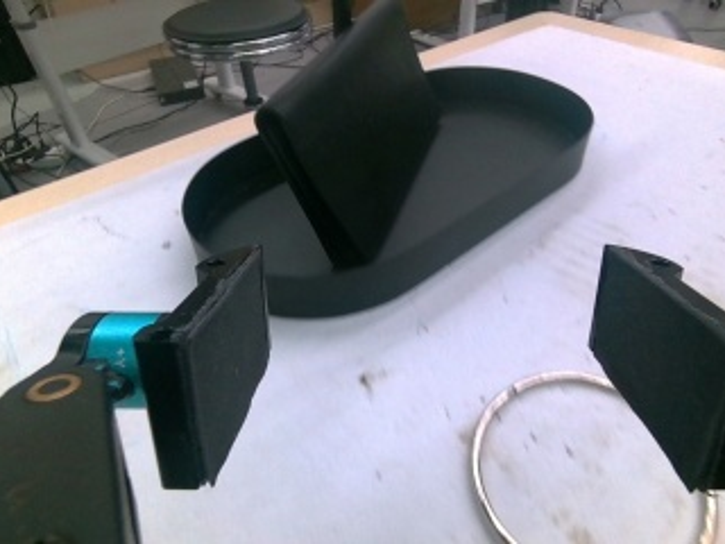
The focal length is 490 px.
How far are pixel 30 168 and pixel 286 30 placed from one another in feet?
3.702

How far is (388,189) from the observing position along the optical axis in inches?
11.69

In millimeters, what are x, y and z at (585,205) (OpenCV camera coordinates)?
(142, -42, 305)

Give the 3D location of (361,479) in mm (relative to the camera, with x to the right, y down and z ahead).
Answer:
(0, 77, 182)

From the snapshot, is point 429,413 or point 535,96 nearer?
point 429,413

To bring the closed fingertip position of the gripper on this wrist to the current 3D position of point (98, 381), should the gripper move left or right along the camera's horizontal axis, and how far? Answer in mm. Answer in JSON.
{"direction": "left", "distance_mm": 52}

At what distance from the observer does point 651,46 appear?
0.549m

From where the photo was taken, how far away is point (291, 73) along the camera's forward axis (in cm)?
212.6

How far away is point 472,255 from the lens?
0.898 ft

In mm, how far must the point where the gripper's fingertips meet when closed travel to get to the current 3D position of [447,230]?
143

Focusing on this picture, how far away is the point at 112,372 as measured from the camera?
0.081 meters

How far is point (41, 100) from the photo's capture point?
6.365 feet

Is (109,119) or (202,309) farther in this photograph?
(109,119)

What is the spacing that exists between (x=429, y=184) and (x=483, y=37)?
1.204ft

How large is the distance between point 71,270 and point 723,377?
12.02 inches

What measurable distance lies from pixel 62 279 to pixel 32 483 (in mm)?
262

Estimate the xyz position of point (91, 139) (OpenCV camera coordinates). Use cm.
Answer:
(-95.1, -46.7, 176.2)

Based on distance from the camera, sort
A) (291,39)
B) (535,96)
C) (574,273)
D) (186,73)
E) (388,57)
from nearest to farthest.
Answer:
(574,273) < (388,57) < (535,96) < (291,39) < (186,73)

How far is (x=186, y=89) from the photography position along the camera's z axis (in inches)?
76.95

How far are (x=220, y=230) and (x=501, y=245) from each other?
0.547 feet

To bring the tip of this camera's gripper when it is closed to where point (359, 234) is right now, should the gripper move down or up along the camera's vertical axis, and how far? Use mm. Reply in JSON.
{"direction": "up", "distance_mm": 26}

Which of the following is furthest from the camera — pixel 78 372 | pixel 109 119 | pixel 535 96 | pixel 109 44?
pixel 109 119

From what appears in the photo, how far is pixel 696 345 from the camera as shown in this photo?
0.240 feet

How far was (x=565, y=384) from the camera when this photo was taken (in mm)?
207

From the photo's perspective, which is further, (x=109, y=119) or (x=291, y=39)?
(x=109, y=119)

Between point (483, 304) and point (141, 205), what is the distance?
232 millimetres

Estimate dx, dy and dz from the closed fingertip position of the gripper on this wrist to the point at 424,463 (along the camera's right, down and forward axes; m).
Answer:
(0.008, 0.066, 0.073)
